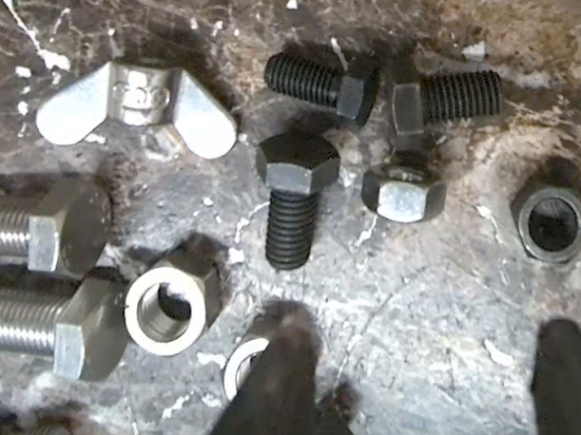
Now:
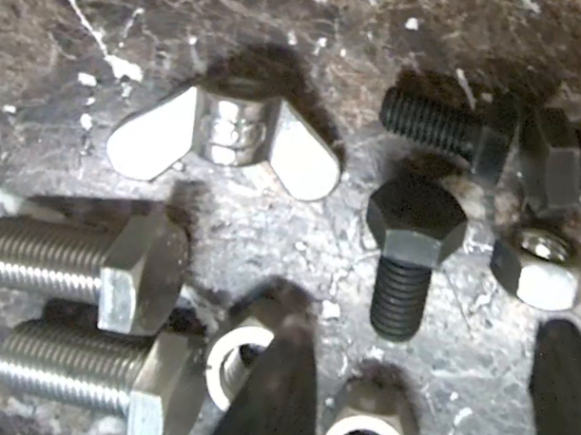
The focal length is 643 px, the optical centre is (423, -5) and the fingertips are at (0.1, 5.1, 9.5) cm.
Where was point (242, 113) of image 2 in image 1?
[148, 80]
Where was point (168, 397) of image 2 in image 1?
[90, 331]
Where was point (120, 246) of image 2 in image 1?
[46, 201]
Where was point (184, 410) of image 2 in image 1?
[109, 350]
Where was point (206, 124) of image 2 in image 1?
[118, 92]
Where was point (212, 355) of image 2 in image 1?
[130, 296]
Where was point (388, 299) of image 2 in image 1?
[277, 231]
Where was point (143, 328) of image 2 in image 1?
[67, 270]
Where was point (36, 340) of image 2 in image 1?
out of view
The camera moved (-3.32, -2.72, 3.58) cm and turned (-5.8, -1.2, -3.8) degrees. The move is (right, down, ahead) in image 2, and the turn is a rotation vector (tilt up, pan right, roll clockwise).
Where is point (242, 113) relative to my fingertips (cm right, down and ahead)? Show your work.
Same point in image 1: (148, 80)
Lens distortion: small
Corrected for the turn = (148, 80) rotated by (5.8, 1.2, 3.8) degrees = (163, -4)
Shift in y = -4 - 113 = -117 px
Pixels from centre = -4 - (-5) = 1 px
Depth = (focal length × move down - pixels from centre × move ahead) / shift = (643 × (-2.72) - 1 × 3.58) / (-117) = (-1748.96 - 3.58) / (-117) = -1752.54 / (-117) = 15.0 cm
Right of the camera ≈ -4.2 cm
Down from the camera ≈ 2.6 cm
From the fingertips = (right, down, depth) - fingertips = (-4.2, 2.6, 15.0) - (0.1, 5.1, 9.5) = (-4.3, -2.5, 5.5) cm
Between the fingers? no
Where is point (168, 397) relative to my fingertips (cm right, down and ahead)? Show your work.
Same point in image 1: (90, 331)
Lens distortion: small
Corrected for the turn = (90, 331) rotated by (5.8, 1.2, 3.8) degrees = (103, 228)
Shift in y = 228 - 397 = -169 px
Pixels from centre = 228 - (-5) = 233 px
Depth = (focal length × move down - pixels from centre × move ahead) / shift = (643 × (-2.72) - 233 × 3.58) / (-169) = (-1748.96 - 834.14) / (-169) = -2583.1 / (-169) = 15.3 cm
Right of the camera ≈ -6.1 cm
Down from the camera ≈ 9.0 cm
From the fingertips = (right, down, depth) - fingertips = (-6.1, 9.0, 15.3) - (0.1, 5.1, 9.5) = (-6.2, 3.9, 5.8) cm
Between the fingers? no
